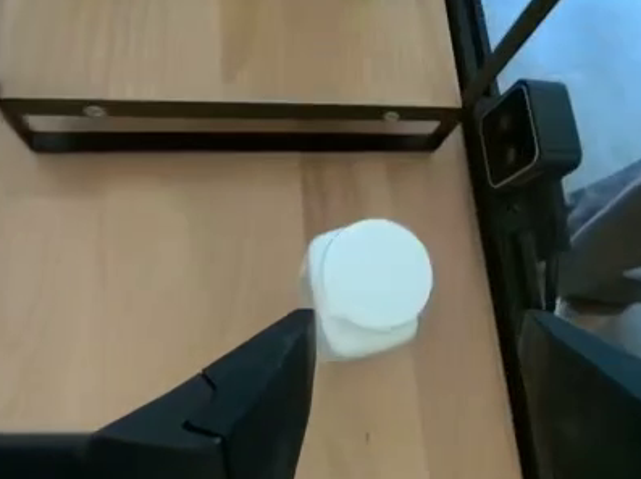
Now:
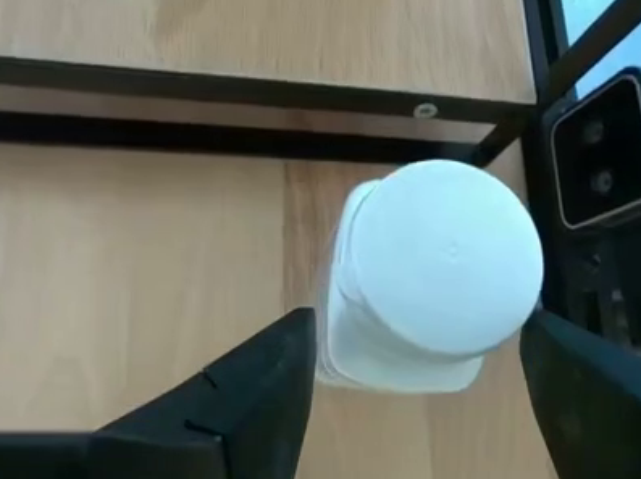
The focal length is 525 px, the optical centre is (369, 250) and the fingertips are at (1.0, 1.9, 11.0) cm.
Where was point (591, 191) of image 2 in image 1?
[506, 160]
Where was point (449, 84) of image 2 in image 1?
[404, 95]
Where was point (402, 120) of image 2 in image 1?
[378, 122]
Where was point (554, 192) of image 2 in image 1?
[484, 164]
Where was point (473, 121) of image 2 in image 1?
[424, 120]
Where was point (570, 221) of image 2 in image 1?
[494, 183]
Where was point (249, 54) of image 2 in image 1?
[280, 86]
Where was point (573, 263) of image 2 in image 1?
[501, 211]
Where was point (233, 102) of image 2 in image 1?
[271, 119]
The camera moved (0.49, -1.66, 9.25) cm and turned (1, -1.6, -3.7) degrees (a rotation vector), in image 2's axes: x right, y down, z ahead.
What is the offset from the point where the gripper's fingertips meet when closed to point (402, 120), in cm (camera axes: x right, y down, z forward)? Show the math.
In image 1: (378, 122)
Lens distortion: small, but the parallax is too slight for a reliable depth
Estimated depth ≈ 17.6 cm
Right of the camera = (x - centre x) * depth / focal length = (402 - 369) * 17.6 / 525 = 1.1 cm
Down from the camera = (y - centre y) * depth / focal length = (120 - 250) * 17.6 / 525 = -4.4 cm
Offset = (right, down, depth) - fingertips = (1.1, -4.4, 17.6) - (1.0, 1.9, 11.0) = (0.1, -6.3, 6.6) cm
Between the fingers? no
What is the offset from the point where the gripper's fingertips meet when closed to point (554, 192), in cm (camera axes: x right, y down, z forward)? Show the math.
In image 1: (484, 164)
Lens distortion: small
Without the rotation = (484, 164) rotated by (-1, 1.6, 3.7) degrees = (504, 181)
Parallax in x = 504 - 554 = -50 px
Pixels from centre = 504 - 369 = 135 px
Depth = (focal length * move right - pixels from centre * move ahead) / parallax = (525 * 0.49 - 135 * 9.25) / (-50) = (257.25 - 1248.75) / (-50) = -991.5 / (-50) = 19.8 cm
Right of the camera = (x - centre x) * depth / focal length = (554 - 369) * 19.8 / 525 = 7.0 cm
Down from the camera = (y - centre y) * depth / focal length = (192 - 250) * 19.8 / 525 = -2.2 cm
Offset = (right, down, depth) - fingertips = (7.0, -2.2, 19.8) - (1.0, 1.9, 11.0) = (6.0, -4.1, 8.8) cm
Between the fingers? no
